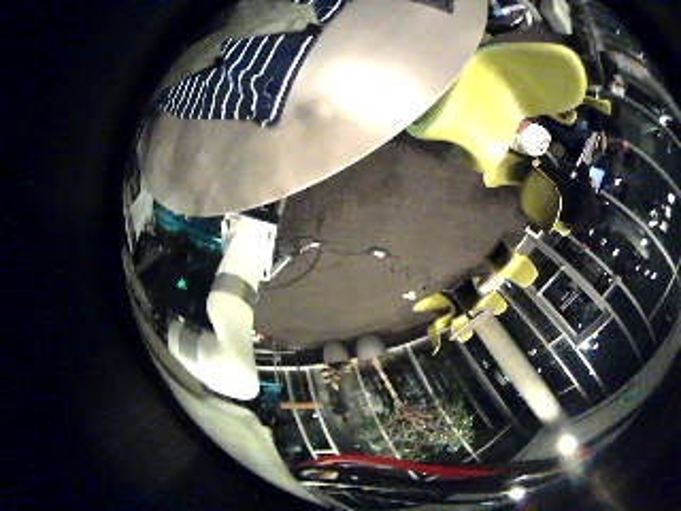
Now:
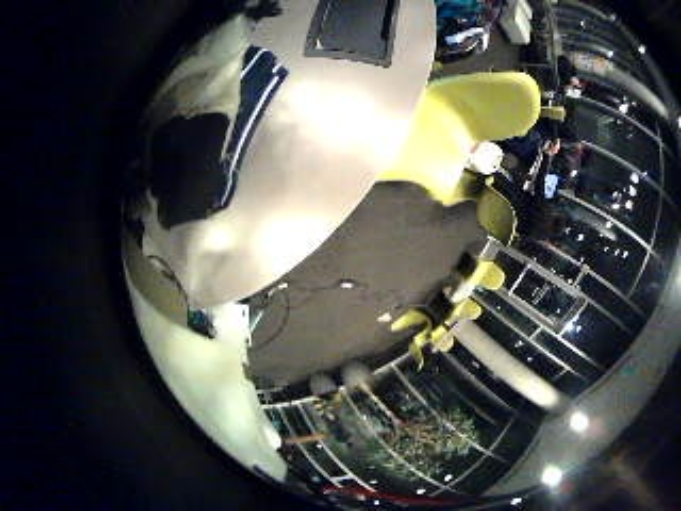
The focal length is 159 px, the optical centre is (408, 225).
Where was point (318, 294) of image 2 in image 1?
[348, 260]
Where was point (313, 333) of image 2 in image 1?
[338, 299]
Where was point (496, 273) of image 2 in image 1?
[529, 269]
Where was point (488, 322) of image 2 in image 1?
[510, 320]
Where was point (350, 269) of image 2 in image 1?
[384, 237]
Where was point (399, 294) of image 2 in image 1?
[427, 274]
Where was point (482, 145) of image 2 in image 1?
[529, 127]
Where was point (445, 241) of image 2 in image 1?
[482, 226]
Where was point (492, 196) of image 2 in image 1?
[538, 179]
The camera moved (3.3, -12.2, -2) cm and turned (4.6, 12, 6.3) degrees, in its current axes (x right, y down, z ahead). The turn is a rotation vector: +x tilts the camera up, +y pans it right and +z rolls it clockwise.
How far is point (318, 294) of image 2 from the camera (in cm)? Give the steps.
Same point in image 1: (348, 260)
Lens distortion: too large to triangulate
Depth ≈ 118.7 cm
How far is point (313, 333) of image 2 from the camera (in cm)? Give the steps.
Same point in image 1: (338, 299)
Lens distortion: too large to triangulate
Depth ≈ 133.5 cm
